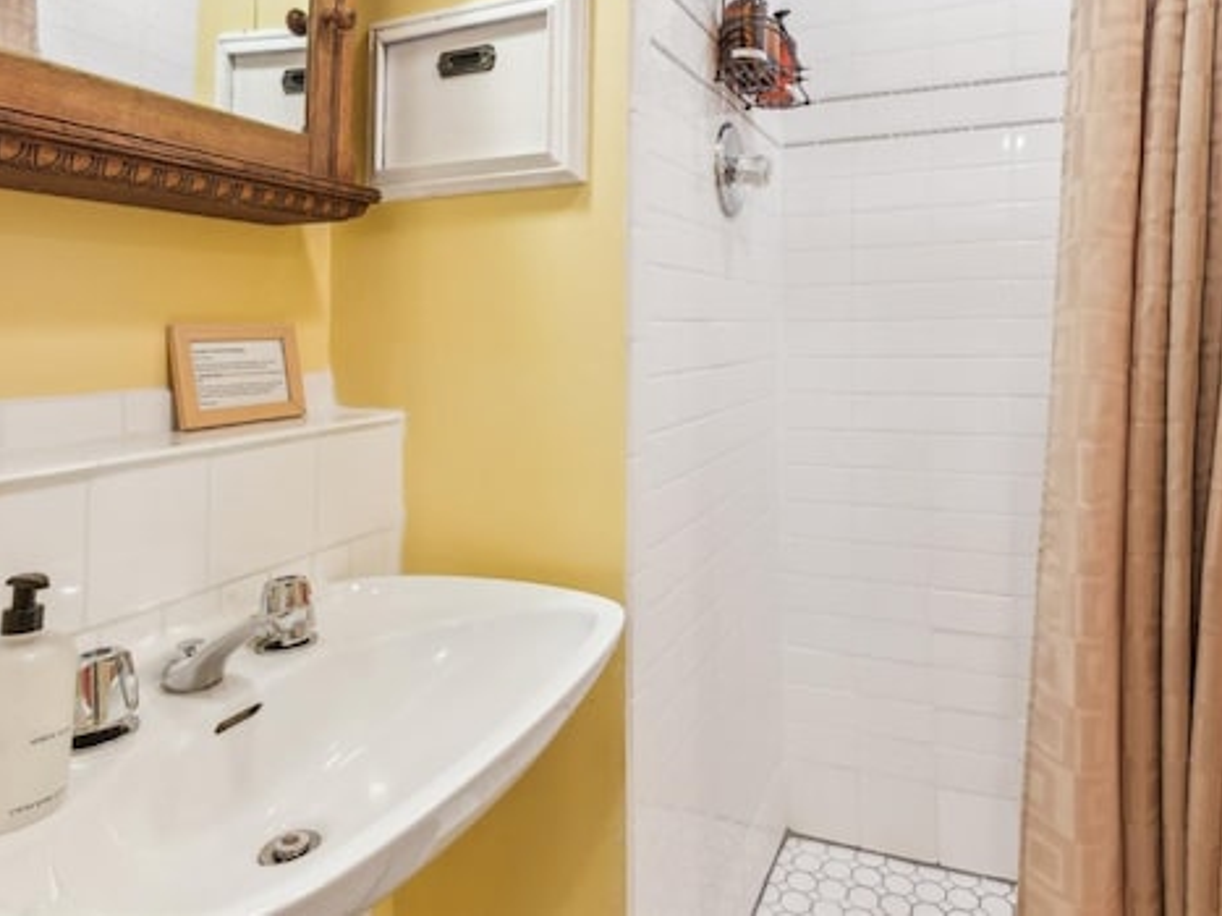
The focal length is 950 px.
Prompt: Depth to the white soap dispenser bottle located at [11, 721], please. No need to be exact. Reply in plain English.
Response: From the lens, the white soap dispenser bottle located at [11, 721] is about 29 in away.

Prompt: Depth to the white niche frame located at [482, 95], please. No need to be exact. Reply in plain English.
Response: From the lens, the white niche frame located at [482, 95] is about 48 in away.

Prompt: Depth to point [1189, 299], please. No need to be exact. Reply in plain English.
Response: From the lens, point [1189, 299] is about 37 in away.

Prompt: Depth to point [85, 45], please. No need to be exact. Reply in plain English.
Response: From the lens, point [85, 45] is about 37 in away.

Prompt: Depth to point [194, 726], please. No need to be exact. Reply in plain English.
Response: From the lens, point [194, 726] is about 35 in away.

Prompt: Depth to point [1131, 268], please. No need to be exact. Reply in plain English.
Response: From the lens, point [1131, 268] is about 39 in away.

